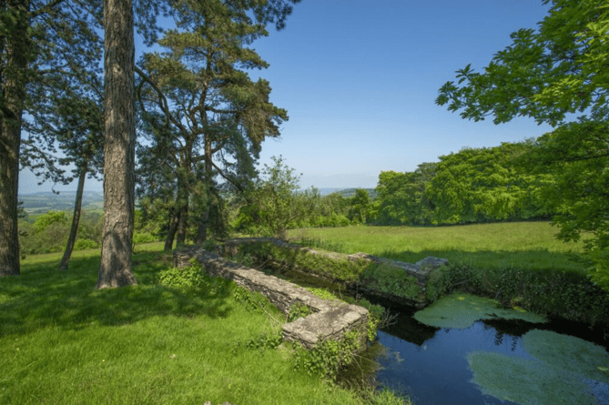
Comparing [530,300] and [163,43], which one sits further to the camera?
[163,43]

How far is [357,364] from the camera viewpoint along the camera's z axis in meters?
5.17

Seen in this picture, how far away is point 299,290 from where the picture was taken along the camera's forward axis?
6840mm

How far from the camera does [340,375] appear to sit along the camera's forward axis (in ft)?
15.6

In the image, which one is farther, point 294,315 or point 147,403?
point 294,315

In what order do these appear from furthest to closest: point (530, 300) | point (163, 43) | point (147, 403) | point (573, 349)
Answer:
point (163, 43), point (530, 300), point (573, 349), point (147, 403)

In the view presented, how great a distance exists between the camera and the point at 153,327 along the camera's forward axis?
500 cm

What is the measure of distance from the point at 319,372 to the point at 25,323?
5.53 metres

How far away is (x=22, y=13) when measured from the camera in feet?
23.9

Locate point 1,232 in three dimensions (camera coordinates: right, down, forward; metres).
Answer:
(-10.04, 1.00, 7.97)

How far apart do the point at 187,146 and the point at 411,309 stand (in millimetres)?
13506

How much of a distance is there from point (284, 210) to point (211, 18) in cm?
1051

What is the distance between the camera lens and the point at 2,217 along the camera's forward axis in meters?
7.96

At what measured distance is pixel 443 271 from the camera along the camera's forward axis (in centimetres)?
919

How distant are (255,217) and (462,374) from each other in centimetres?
1348

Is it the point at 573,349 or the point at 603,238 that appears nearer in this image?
the point at 603,238

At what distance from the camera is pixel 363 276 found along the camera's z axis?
33.6 feet

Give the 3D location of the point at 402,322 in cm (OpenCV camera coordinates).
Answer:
(309, 378, 757)

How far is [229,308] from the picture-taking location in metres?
6.80

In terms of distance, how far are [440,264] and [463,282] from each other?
1.06 meters

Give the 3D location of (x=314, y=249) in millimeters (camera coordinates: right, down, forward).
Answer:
(534, 2524, 12828)

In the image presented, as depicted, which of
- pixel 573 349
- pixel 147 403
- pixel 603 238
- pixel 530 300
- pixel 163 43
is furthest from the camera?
pixel 163 43

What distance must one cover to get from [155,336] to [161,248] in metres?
21.2
